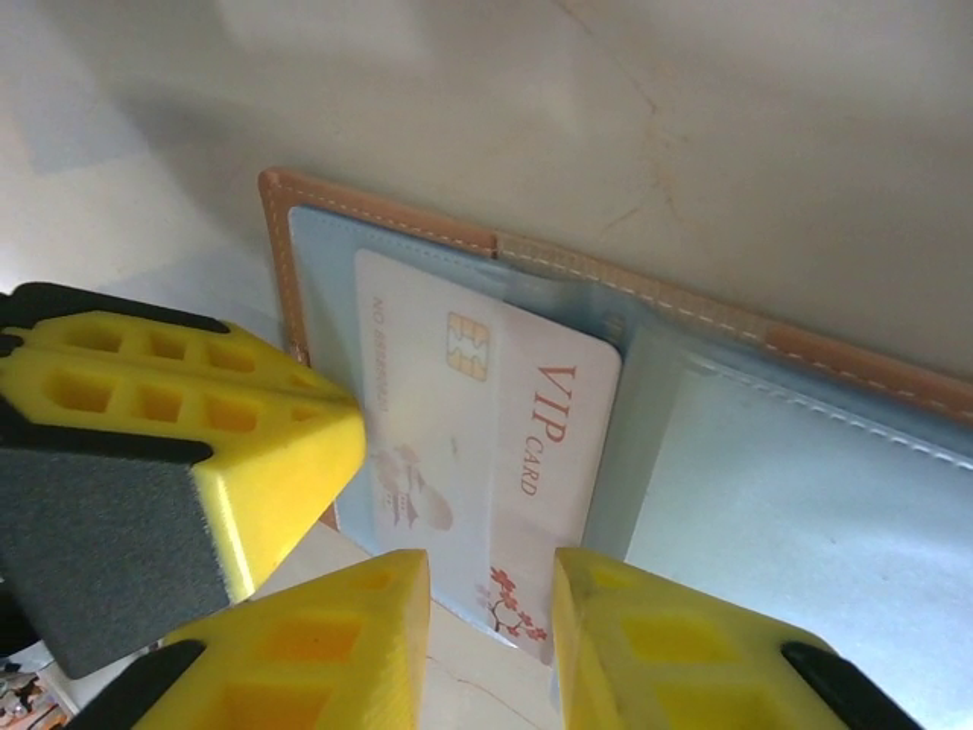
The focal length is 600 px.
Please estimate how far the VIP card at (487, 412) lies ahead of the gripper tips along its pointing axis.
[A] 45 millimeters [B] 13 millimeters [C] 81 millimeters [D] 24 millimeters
[D] 24 millimeters
